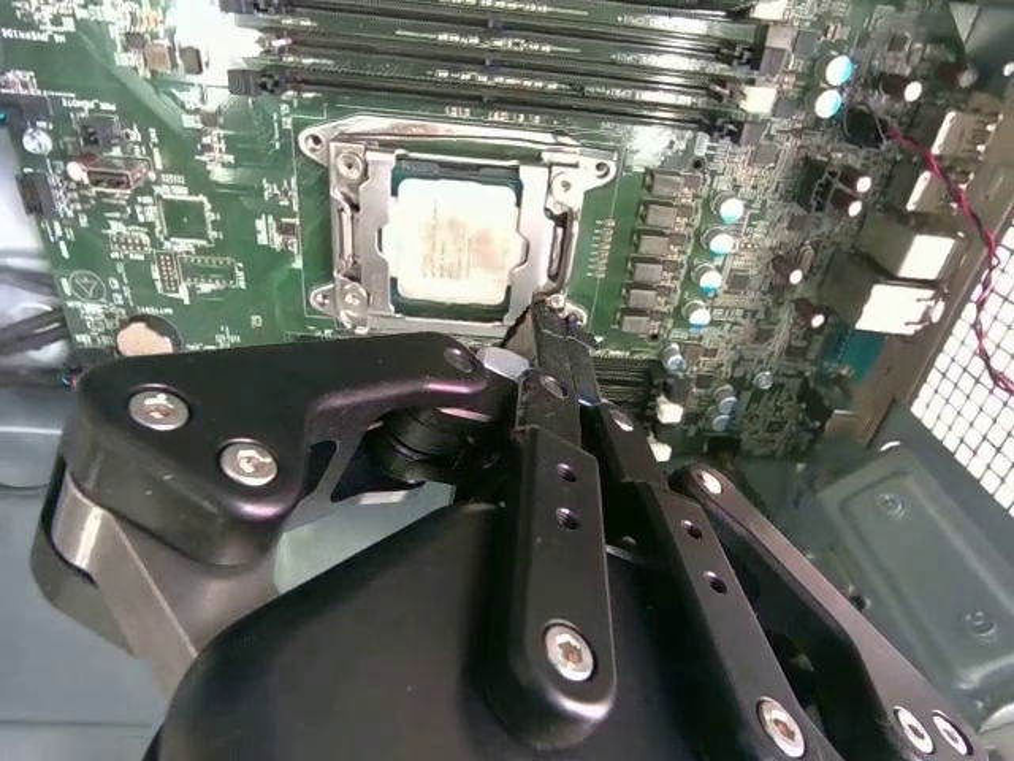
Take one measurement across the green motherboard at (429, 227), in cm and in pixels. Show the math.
Real span ≈ 30.2 cm
Edges: (40, 227), (948, 227)
Apparent span = 948 - 40 = 908 px
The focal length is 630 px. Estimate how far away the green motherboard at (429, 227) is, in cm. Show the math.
Distance = focal length × real span / apparent span = 630 × 30.2 / 908 = 21.0 cm
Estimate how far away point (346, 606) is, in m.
0.064
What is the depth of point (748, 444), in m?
0.275
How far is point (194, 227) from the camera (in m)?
0.215
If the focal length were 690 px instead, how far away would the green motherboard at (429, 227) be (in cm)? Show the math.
Distance = focal length × real span / apparent span = 690 × 30.2 / 908 = 22.9 cm
